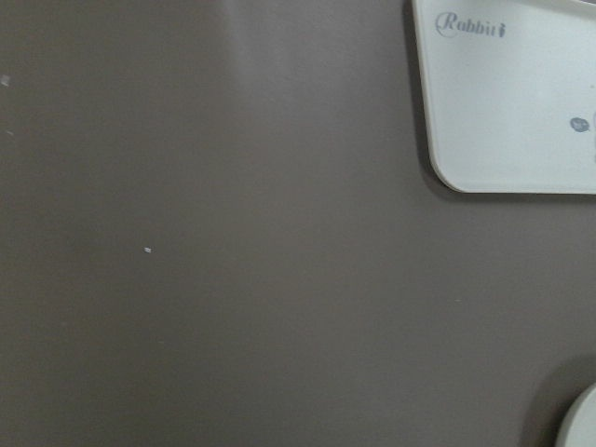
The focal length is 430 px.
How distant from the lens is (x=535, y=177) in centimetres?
43.8

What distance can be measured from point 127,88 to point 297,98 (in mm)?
135

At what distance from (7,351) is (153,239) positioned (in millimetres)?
114

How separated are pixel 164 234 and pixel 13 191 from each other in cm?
10.2

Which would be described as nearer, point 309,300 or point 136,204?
point 136,204

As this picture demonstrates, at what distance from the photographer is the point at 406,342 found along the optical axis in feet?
1.210

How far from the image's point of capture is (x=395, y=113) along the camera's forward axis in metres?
0.399

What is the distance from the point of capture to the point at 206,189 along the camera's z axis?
1.091 feet

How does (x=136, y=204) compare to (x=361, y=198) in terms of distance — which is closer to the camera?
(x=136, y=204)

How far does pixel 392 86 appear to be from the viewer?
0.402 m

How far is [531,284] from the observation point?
42.0 centimetres

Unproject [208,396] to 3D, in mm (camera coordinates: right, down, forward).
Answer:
(-65, 122, 312)

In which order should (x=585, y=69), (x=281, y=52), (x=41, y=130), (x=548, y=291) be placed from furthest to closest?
(x=585, y=69) → (x=548, y=291) → (x=281, y=52) → (x=41, y=130)

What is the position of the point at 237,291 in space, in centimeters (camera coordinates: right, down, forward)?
(-4.7, 4.9, 32.9)

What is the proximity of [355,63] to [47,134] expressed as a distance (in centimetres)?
25.8

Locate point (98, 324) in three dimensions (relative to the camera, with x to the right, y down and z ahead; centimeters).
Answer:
(-13.7, 6.7, 29.5)

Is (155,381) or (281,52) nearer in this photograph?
(155,381)

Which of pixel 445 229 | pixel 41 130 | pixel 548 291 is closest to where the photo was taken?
pixel 41 130

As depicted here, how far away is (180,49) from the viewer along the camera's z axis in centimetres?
34.2

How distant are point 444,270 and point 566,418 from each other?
17.5 centimetres

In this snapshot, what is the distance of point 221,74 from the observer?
1.147 feet

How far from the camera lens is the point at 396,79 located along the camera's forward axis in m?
0.404

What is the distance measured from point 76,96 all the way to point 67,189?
2.71 inches
